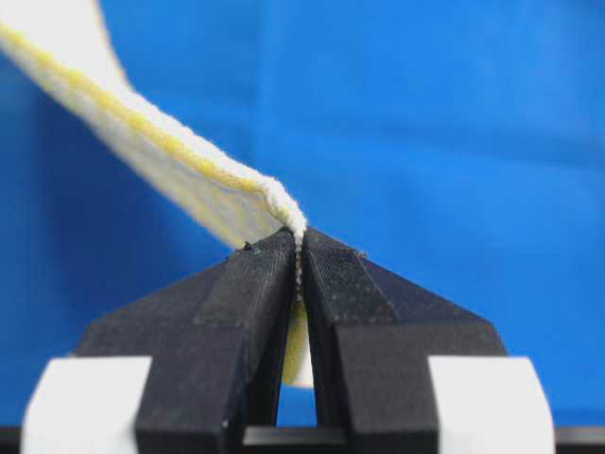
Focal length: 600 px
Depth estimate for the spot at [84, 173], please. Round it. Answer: About 0.31 meters.
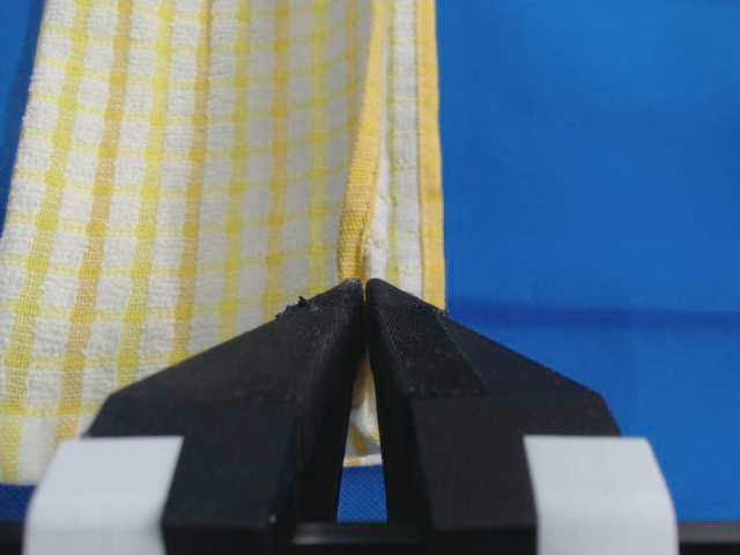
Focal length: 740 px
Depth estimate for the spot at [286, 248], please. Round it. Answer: About 0.22 meters.
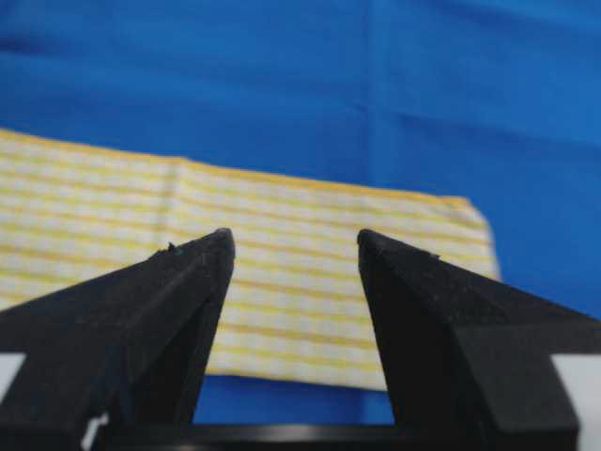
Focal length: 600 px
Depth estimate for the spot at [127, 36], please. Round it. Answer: About 0.45 meters.
